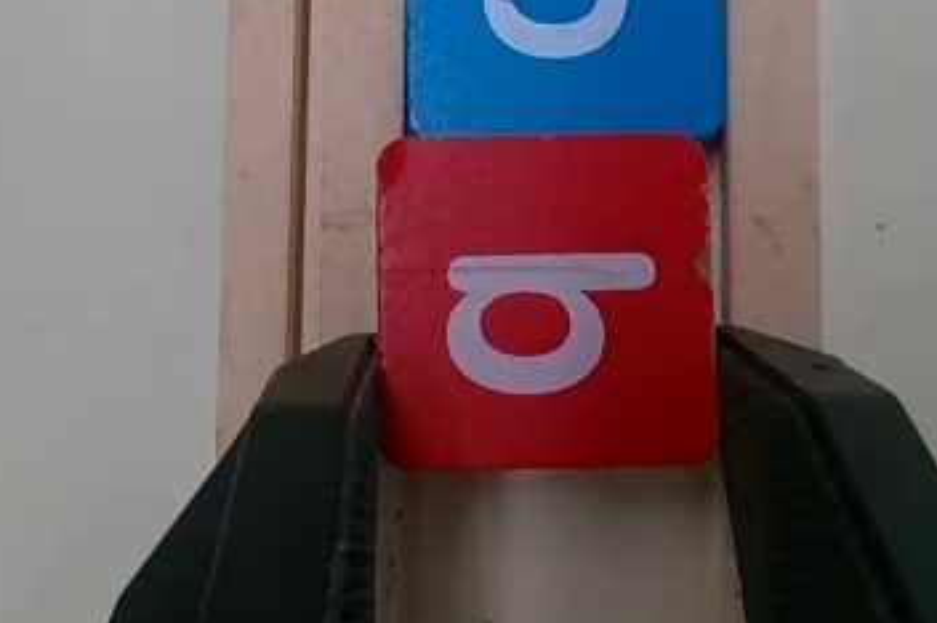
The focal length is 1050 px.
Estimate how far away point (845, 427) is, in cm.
7.3
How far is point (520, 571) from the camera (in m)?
0.106
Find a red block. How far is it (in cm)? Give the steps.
Pixel: (547, 342)
Edges: (382, 304), (712, 299)
Size in the image = √((712 - 382)² + (304 - 299)²) = 330 px
True size ≈ 3.0 cm
Depth = focal length × true size / size in the image = 1050 × 3.0 / 330 = 9.5 cm
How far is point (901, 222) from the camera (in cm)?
12.4
